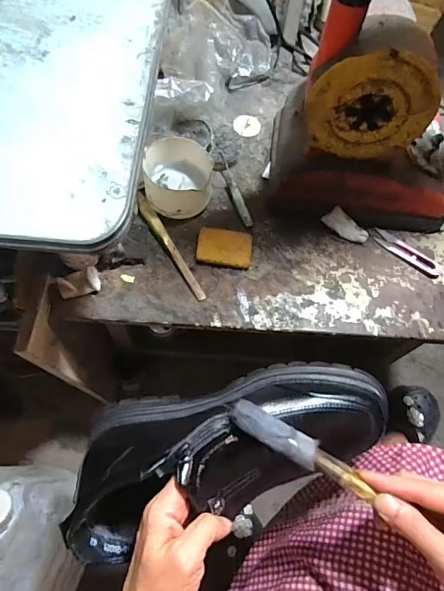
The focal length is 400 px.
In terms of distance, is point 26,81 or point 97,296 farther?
point 97,296

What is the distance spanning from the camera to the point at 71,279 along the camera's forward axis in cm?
50.7

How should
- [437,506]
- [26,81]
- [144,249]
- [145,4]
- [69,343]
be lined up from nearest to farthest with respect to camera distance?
[437,506], [26,81], [145,4], [144,249], [69,343]

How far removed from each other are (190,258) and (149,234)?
64 millimetres

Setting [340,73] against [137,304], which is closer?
[340,73]

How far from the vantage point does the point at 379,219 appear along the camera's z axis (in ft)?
1.83

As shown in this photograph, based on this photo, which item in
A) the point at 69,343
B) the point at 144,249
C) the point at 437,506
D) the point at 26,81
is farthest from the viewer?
the point at 69,343

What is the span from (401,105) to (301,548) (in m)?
0.45

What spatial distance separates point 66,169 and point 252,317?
26.8cm

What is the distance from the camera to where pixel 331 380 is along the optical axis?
37.3 centimetres

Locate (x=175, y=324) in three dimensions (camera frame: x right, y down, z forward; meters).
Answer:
(-0.057, 0.035, 0.493)

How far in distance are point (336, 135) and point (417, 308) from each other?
0.794 ft

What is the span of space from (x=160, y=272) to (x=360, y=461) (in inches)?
12.60

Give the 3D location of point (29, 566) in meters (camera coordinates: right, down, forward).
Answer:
(-0.232, 0.327, 0.485)

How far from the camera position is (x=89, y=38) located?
411 mm

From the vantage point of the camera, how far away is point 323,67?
0.39 m

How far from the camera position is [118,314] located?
493 millimetres

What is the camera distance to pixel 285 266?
0.53 metres

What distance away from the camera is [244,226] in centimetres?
55.7

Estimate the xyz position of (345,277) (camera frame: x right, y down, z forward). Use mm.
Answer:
(163, -24, 531)

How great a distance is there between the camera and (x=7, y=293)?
0.44 m

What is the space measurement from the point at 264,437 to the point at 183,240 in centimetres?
30.7

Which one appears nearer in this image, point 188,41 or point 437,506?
point 437,506
